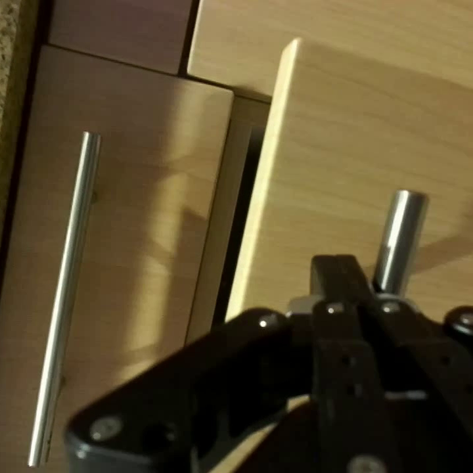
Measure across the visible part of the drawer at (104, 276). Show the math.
Real size ~ 12.2 cm
Endpoints: (4, 257), (193, 293)
Size in pixels = sqrt((193 - 4)**2 + (293 - 257)**2) = 192 px
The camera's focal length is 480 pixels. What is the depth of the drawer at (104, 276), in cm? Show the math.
Distance from the camera = focal length * real size / size in pixels = 480 * 12.2 / 192 = 30.5 cm
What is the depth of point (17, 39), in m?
0.27
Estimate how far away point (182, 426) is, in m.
0.09
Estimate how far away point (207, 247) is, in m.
0.34
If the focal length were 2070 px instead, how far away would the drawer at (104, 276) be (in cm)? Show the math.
Distance from the camera = focal length * real size / size in pixels = 2070 * 12.2 / 192 = 131.5 cm
